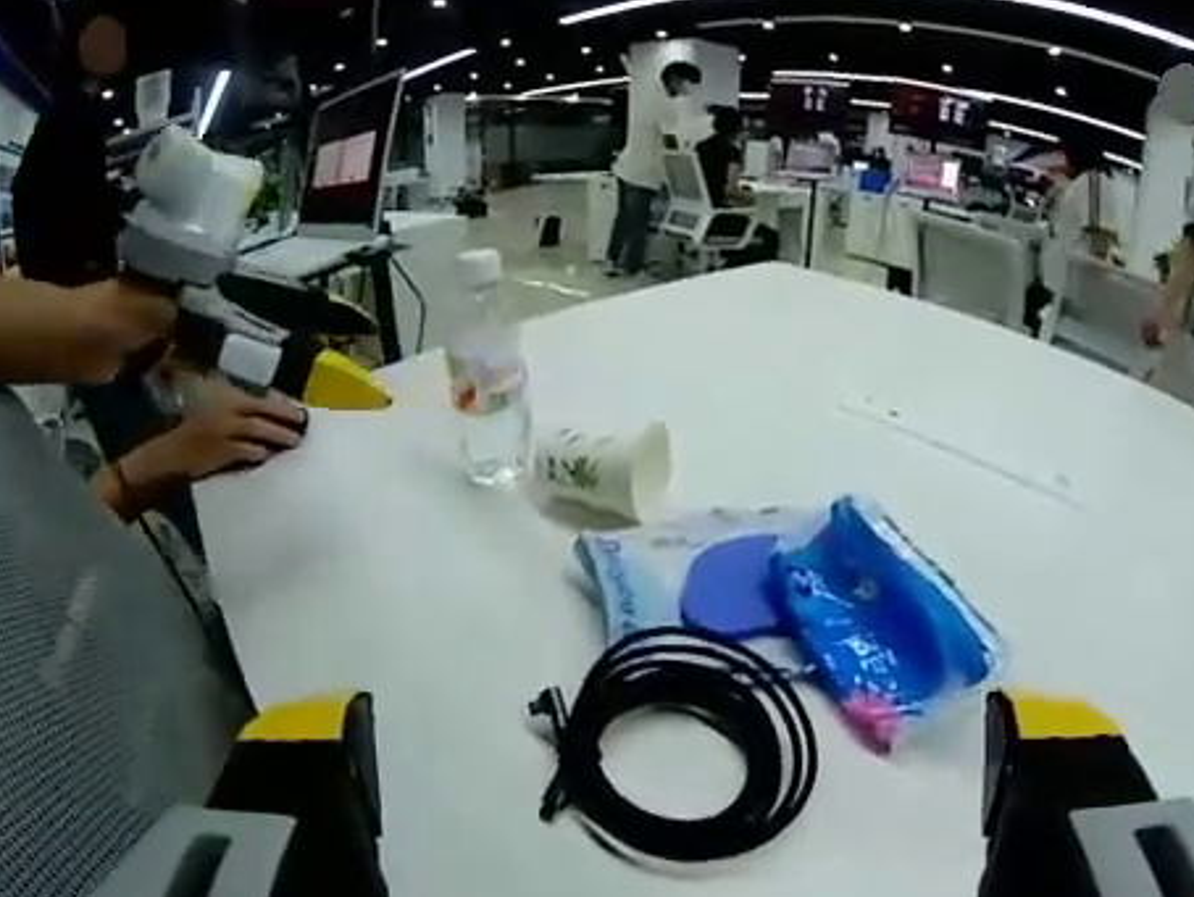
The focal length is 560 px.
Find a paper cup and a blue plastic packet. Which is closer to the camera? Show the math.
Paper cup: at (608, 472), depth ≈ 36.3 cm
Blue plastic packet: at (884, 627), depth ≈ 28.0 cm
Compare the depths: 28.0 < 36.3
Closer to the camera: blue plastic packet
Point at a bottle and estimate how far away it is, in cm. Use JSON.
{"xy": [487, 366], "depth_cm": 37.2}
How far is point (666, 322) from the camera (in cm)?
79.9
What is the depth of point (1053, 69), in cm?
369.4
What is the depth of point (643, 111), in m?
3.249
